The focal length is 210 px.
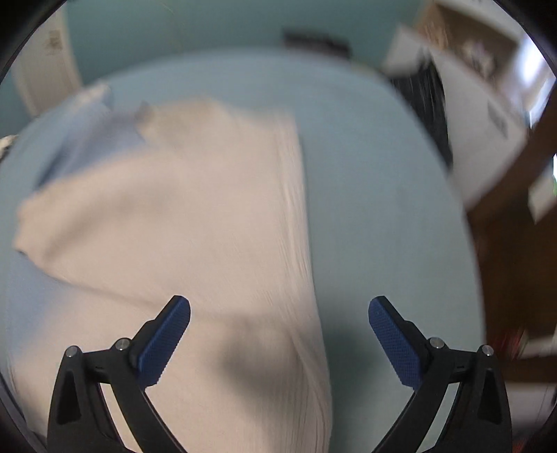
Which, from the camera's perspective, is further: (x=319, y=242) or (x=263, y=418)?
(x=319, y=242)

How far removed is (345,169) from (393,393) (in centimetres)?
35.9

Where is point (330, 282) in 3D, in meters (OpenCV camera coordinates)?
(0.065, 0.058, 0.258)

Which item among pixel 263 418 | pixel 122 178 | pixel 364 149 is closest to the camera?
pixel 263 418

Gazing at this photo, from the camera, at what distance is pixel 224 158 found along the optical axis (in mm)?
306

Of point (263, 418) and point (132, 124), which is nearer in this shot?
point (263, 418)

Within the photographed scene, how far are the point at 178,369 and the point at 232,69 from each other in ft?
2.381

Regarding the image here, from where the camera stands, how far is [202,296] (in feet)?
0.740

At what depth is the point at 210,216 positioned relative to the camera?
268 millimetres

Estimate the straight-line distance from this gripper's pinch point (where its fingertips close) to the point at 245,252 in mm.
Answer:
132

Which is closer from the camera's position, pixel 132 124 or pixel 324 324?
pixel 324 324

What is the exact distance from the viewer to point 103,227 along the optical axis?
9.11 inches

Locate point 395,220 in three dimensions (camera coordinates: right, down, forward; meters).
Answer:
(0.191, -0.024, 0.311)

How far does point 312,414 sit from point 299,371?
0.064 metres

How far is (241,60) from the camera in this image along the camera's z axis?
542mm

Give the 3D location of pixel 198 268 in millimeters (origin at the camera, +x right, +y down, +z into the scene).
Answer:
(-94, 39, 238)

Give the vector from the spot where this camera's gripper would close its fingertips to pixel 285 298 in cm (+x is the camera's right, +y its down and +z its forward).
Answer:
(0.7, 3.6, 11.1)

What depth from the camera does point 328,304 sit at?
24.6 centimetres

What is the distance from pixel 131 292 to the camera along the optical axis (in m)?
0.208

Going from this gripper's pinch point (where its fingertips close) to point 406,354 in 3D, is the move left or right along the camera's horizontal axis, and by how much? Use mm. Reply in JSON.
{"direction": "right", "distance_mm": 51}

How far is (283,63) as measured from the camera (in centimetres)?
55.3

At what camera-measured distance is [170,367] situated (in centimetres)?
18.4

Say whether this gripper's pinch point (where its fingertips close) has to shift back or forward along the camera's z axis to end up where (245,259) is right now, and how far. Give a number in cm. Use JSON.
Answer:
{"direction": "forward", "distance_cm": 12.1}

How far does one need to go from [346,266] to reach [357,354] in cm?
11.7

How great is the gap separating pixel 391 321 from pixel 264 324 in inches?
6.53

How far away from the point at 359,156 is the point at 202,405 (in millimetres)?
455

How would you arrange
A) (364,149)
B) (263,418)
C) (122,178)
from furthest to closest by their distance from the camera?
(364,149)
(122,178)
(263,418)
